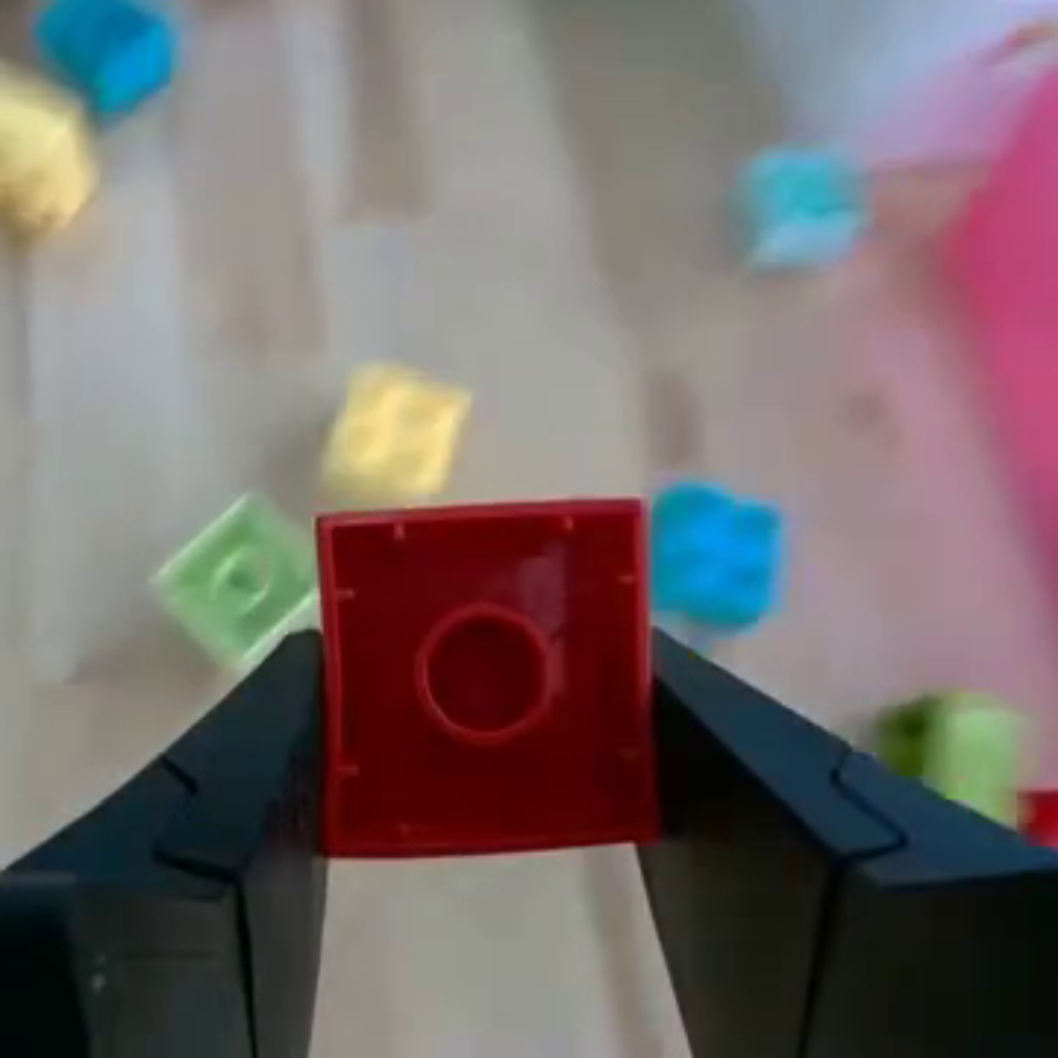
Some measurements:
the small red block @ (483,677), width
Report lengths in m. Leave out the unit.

0.030

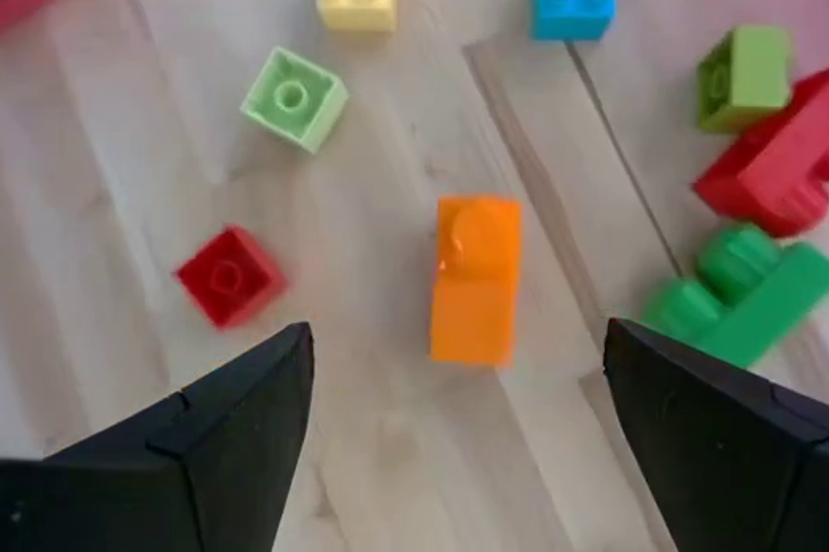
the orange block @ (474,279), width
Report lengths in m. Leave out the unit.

0.029

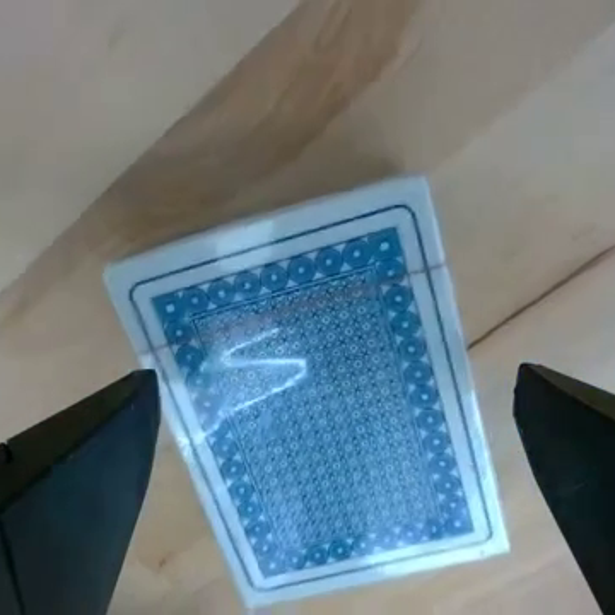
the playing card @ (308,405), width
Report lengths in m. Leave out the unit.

0.066

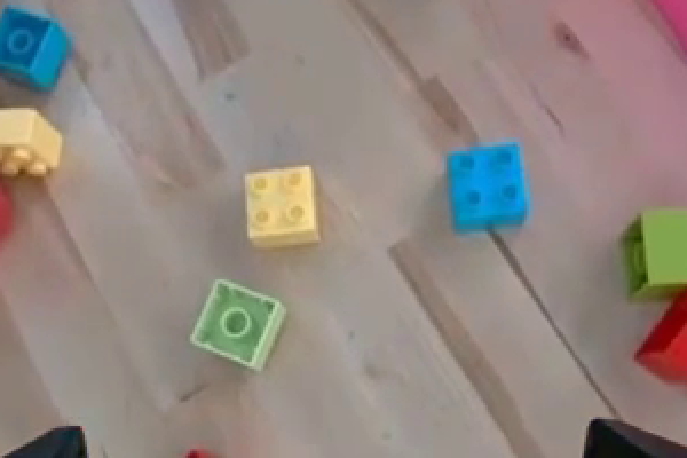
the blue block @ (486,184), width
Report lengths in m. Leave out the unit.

0.034

